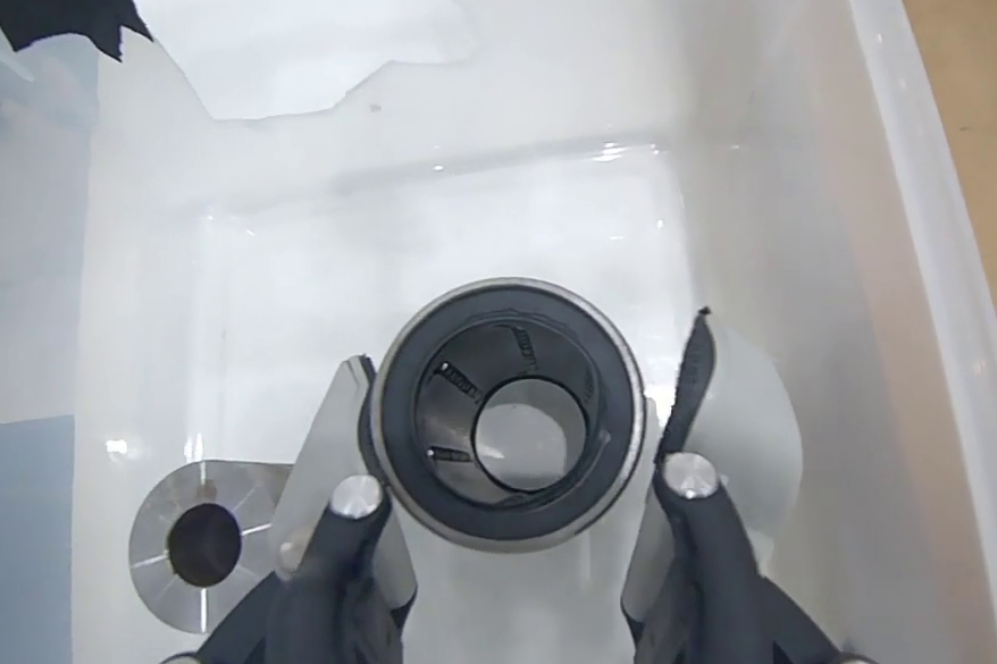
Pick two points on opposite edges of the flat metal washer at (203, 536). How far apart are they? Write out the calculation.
Real span ≈ 3.9 cm
Edges: (187, 631), (216, 460)
Span in the image = sqrt((216 - 187)^2 + (631 - 460)^2) = 173 px
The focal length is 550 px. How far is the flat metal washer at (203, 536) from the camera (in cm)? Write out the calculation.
Depth = focal length * real span / span in the image = 550 * 3.9 / 173 = 12.4 cm
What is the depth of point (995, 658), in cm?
6.7
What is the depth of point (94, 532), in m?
0.174
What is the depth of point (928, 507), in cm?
7.9
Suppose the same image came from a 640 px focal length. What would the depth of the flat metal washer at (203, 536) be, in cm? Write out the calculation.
Depth = focal length * real span / span in the image = 640 * 3.9 / 173 = 14.4 cm
